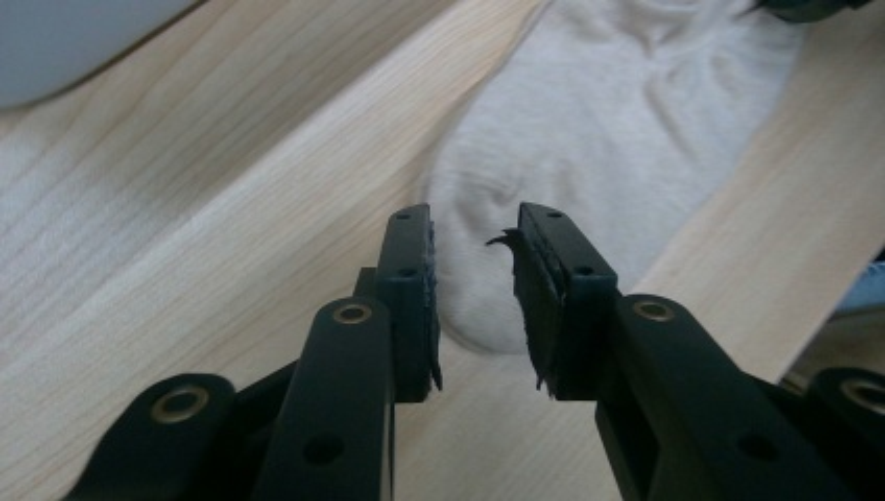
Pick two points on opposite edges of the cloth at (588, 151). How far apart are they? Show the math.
True size ≈ 8.3 cm
Edge pixels: (494, 76), (679, 224)
Size in the image = √((679 − 494)² + (224 − 76)²) = 237 px
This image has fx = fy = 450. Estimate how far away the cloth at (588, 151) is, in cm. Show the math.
Depth = focal length × true size ÷ size in the image = 450 × 8.3 ÷ 237 = 15.8 cm
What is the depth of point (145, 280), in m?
0.123
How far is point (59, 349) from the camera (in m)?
0.118
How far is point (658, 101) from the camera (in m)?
0.162
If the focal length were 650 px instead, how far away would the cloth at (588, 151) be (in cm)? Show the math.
Depth = focal length × true size ÷ size in the image = 650 × 8.3 ÷ 237 = 22.8 cm
